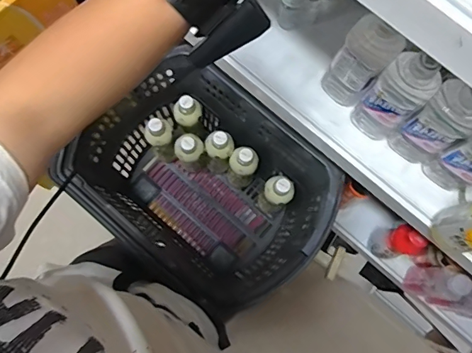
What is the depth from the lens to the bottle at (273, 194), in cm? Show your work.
Edges: (258, 207), (291, 180)
Actual size across the view ≈ 9.7 cm
Size in the image = √((291 - 258)² + (207 - 180)²) = 43 px
Focal length ≈ 440 px
Depth = focal length · actual size / size in the image = 440 · 9.7 / 43 = 99.3 cm
